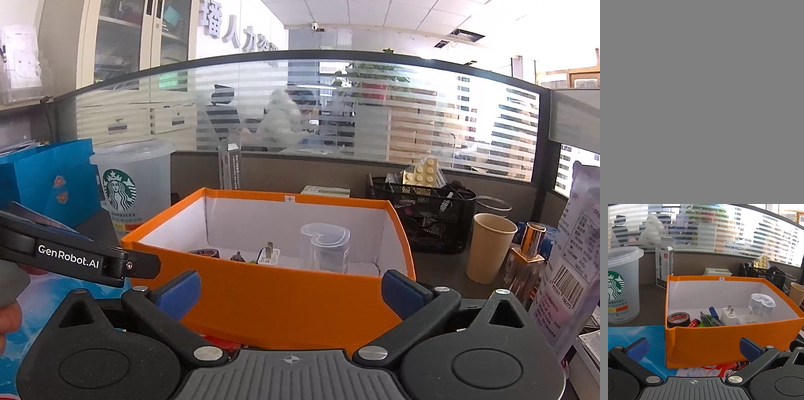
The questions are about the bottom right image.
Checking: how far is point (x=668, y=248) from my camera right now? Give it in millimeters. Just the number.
413
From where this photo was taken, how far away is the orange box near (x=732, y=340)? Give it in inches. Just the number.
8.4
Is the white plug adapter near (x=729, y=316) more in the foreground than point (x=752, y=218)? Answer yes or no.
yes
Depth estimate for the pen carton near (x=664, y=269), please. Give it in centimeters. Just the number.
45.6
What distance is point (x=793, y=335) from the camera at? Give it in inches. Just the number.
10.3
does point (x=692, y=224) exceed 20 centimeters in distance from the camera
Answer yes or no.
yes
